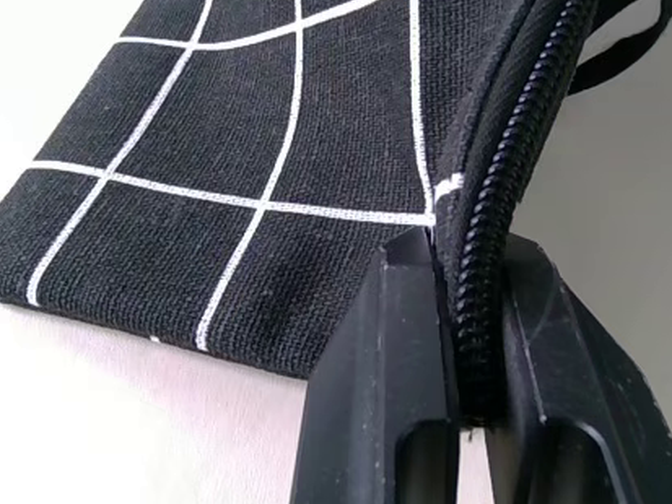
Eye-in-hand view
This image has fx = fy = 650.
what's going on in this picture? a dark gripper is holding the zippered edge of a black fabric item with white grid lines, over a pale surface.
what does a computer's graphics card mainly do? renders images for the screen
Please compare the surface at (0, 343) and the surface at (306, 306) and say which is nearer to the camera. The surface at (306, 306)
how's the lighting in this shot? it's bright, with the pale surface washed out on the left side.
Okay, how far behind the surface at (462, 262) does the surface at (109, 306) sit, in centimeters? 6.2 cm
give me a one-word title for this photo grip
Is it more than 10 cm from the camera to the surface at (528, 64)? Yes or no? No
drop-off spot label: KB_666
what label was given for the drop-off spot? the drop-off spot is labelled KB_666.
